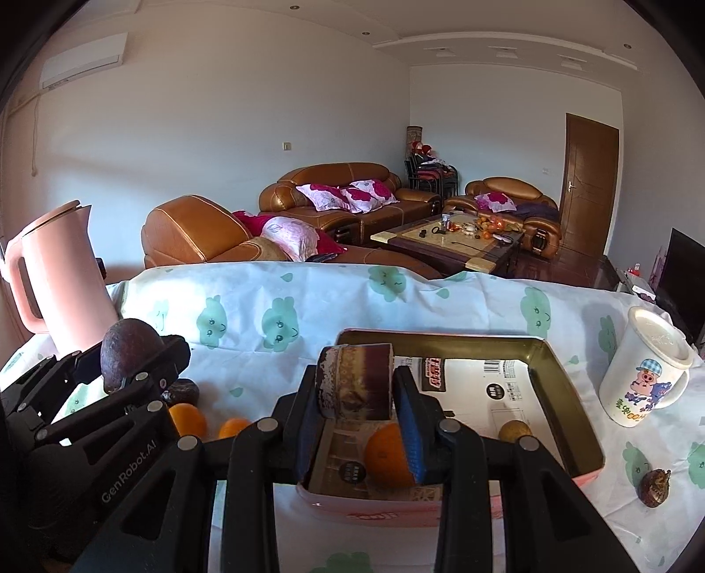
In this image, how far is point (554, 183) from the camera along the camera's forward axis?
9.463 feet

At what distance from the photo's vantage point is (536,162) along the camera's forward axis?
292.0cm

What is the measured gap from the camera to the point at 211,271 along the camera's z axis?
1.040 ft

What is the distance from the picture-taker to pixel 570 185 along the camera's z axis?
9.001ft

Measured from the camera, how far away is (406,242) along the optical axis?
158.2 cm

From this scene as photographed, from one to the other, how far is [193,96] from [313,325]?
8.346ft

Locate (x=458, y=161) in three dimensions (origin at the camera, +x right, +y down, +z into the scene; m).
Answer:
(1.633, -2.244, 3.655)

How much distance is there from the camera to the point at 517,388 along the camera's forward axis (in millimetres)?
220

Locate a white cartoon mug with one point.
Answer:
(646,379)

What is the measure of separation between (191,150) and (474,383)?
99.64 inches

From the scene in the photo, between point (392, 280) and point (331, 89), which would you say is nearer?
point (392, 280)

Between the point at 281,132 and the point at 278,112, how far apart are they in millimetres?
231

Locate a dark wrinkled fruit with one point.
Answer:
(654, 487)

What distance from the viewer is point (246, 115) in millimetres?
1960

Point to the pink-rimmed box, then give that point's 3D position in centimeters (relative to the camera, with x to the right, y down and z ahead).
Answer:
[569, 392], at (17.3, 7.2, 16.0)

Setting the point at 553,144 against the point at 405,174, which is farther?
the point at 405,174

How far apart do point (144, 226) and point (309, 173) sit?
172.8 cm

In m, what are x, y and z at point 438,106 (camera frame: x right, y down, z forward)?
(1.349, -3.212, 3.406)

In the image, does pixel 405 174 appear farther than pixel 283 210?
Yes

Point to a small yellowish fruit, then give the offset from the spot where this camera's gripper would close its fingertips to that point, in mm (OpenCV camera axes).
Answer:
(515,431), offset (116, 57, 29)

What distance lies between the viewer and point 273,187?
2.381m
